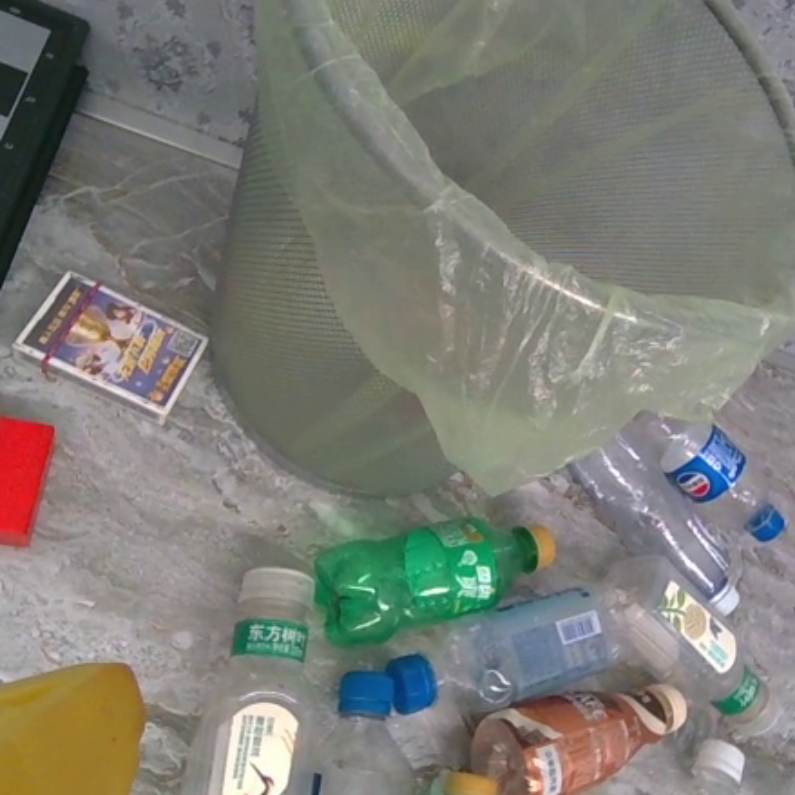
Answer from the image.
Prompt: For the red block at (x=6, y=478) to come late in a sideways sweep across the picture, which side should the sweep start on, left or right?
A) left B) right
Response: B

Prompt: Gripper yanks the card pack sideways, camera view: which way does it go, left or right?
A) left B) right
Response: B

Prompt: Does the left side of the frame lie nearer to the card pack than the right side does?
A) no B) yes
Response: B

Prompt: Should a planner that only sees the right half of the picture be able to grasp the bin at (x=620, y=306)?
A) no B) yes
Response: B

Prompt: If a hook dragged the red block at (x=6, y=478) horizontally until it reached the nearer side edge of the picture, would it move left or right?
A) left B) right
Response: A

